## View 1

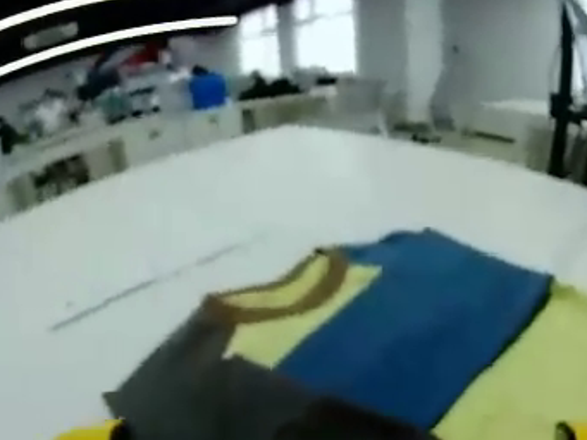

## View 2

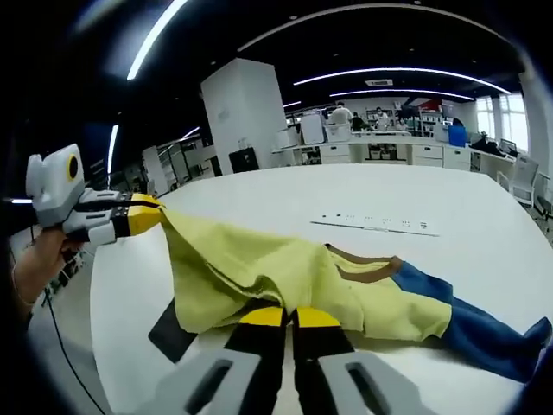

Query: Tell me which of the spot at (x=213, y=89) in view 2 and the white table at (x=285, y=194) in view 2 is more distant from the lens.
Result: The spot at (x=213, y=89) in view 2
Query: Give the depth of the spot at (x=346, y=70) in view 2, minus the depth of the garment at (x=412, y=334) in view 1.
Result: 298.4 cm
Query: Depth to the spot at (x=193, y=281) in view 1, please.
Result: 34.2 cm
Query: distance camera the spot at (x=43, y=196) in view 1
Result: 356.1 cm
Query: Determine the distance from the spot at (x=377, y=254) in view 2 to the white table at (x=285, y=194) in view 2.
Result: 41.8 cm
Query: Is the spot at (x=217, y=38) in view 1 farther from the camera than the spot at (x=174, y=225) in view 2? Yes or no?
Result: Yes
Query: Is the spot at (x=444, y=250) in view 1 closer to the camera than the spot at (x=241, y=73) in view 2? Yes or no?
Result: Yes
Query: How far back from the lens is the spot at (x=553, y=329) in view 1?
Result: 20.9 cm
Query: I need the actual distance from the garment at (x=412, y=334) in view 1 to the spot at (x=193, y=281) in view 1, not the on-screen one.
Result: 21.1 cm
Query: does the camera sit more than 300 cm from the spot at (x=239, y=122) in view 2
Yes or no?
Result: No
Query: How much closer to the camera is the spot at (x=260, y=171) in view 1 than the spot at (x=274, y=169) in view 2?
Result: 46.5 cm
